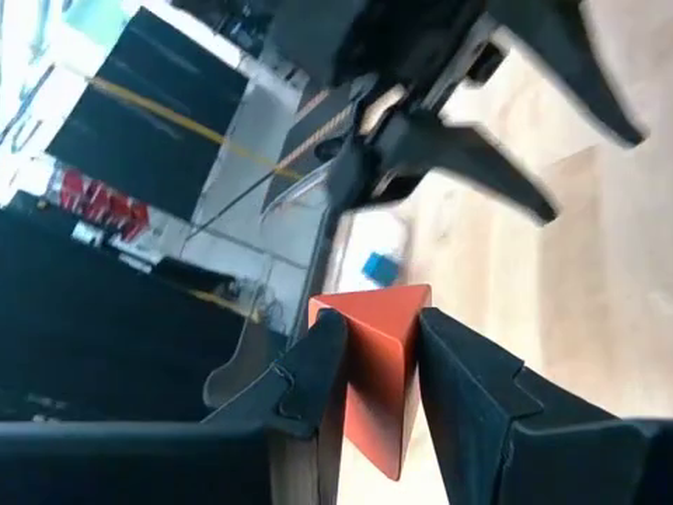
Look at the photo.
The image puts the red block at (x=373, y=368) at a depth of 0.10 meters.
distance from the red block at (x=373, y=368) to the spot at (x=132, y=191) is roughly 4.30 meters
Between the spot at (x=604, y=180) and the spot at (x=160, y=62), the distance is 4.93 meters.
